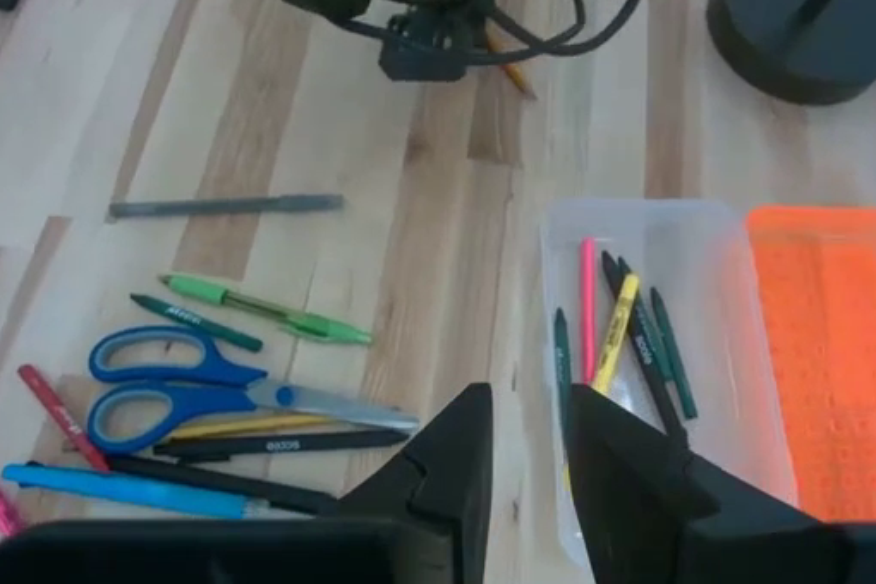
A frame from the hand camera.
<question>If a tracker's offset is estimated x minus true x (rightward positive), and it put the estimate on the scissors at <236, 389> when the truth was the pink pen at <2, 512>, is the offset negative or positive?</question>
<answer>positive</answer>
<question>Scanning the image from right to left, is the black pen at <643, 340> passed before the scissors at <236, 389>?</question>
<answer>yes</answer>
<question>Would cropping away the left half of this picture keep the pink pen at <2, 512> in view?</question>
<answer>no</answer>
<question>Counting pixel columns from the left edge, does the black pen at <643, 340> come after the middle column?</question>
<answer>yes</answer>
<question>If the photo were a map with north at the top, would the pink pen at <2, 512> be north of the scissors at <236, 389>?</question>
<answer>no</answer>
